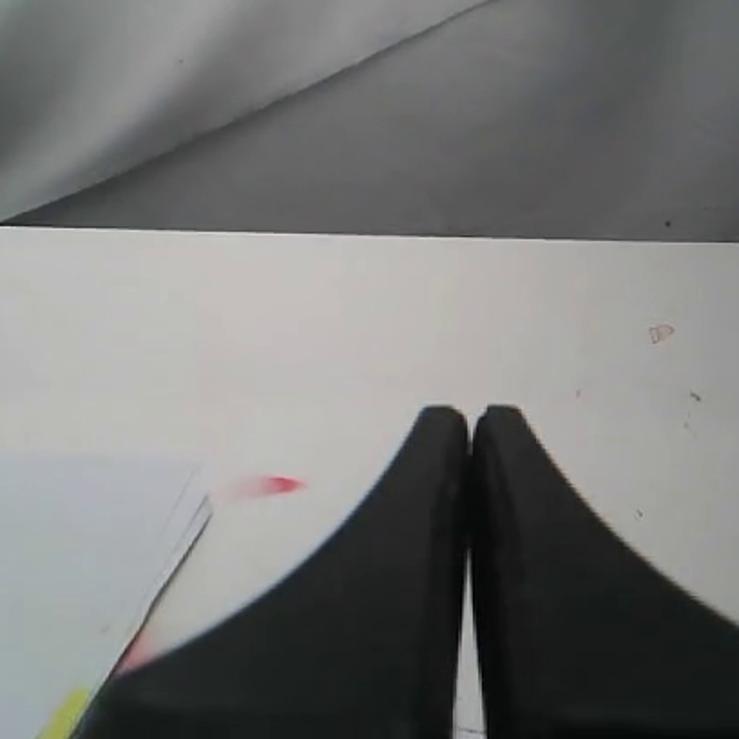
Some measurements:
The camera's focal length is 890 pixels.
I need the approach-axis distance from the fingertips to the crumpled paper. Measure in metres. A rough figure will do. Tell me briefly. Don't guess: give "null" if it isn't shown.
null
At which pixel can you see the paper, and how far away, in metres? Don't guess: give "null" if it isn't shown.
(6, 578), 0.40 m
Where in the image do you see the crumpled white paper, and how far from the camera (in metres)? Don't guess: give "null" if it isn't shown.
null
